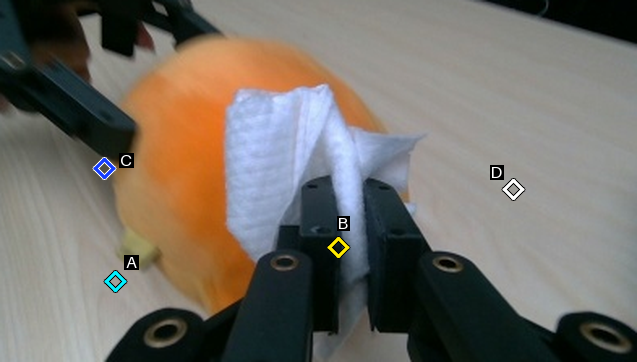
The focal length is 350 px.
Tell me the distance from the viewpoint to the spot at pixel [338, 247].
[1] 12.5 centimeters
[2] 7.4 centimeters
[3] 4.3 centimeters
2
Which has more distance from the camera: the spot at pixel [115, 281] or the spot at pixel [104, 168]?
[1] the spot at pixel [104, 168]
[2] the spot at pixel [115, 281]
1
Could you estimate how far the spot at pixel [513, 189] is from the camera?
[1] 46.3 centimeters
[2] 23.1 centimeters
2
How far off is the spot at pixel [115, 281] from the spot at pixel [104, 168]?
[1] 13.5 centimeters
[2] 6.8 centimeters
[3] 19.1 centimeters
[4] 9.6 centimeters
4
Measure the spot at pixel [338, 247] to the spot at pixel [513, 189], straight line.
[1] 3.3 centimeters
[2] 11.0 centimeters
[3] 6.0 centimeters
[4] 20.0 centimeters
4
